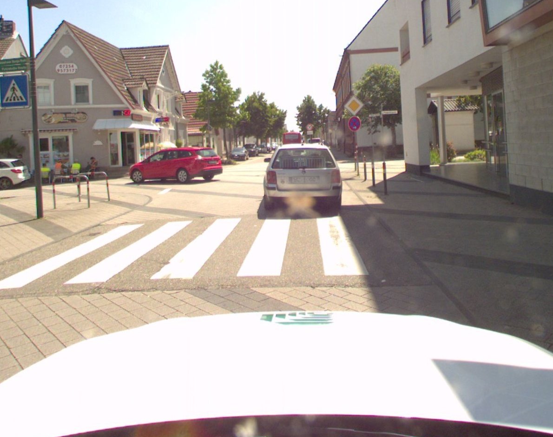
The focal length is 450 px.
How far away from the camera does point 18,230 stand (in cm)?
956

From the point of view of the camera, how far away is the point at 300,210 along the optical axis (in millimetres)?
9724

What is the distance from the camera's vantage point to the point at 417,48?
1488 centimetres

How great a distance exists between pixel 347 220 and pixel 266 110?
2263 inches

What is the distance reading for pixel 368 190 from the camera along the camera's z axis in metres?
12.8

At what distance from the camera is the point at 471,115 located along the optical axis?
103 ft

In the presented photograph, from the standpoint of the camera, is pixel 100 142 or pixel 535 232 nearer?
pixel 535 232

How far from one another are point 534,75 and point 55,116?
2594 centimetres

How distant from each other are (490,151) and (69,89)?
23379 mm

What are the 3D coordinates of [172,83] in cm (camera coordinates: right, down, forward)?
(-846, -1073, 3536)

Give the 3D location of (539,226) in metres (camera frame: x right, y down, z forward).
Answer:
(3.91, 0.10, 6.71)

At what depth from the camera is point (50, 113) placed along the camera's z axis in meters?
25.4

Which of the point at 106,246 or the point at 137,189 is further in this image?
the point at 137,189

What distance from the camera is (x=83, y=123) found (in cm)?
2669

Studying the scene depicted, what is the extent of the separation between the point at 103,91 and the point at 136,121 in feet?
8.62

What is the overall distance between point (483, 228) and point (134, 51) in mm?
32039

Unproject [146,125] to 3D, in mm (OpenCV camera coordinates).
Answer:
(-8530, -6047, 29174)

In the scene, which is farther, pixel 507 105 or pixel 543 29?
pixel 507 105

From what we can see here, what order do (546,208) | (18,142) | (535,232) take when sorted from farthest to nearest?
1. (18,142)
2. (546,208)
3. (535,232)

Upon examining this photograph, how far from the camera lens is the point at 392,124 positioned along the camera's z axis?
3242cm

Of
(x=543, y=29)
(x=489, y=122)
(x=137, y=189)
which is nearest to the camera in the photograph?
(x=543, y=29)

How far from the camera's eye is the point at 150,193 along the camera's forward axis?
15584 mm

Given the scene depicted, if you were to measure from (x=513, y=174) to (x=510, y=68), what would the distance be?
2.05 meters
